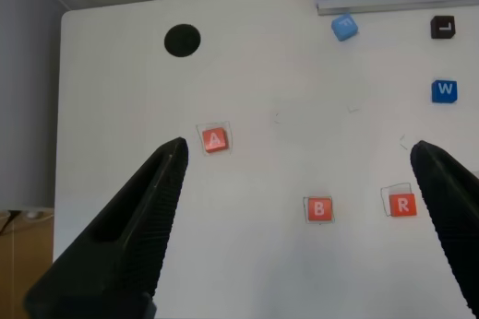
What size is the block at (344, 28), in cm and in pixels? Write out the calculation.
True size ≈ 3.6 cm
Opposite edges: (339, 16), (349, 37)
Apparent size = √((349 − 339)² + (37 − 16)²) = 23 px
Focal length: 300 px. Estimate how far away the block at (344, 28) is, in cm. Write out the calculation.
Depth = focal length × true size ÷ apparent size = 300 × 3.6 ÷ 23 = 47.0 cm
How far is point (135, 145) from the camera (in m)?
0.443
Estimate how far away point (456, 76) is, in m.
0.445
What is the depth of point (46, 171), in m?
0.465
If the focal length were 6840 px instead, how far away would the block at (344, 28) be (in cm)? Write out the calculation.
Depth = focal length × true size ÷ apparent size = 6840 × 3.6 ÷ 23 = 1070.6 cm
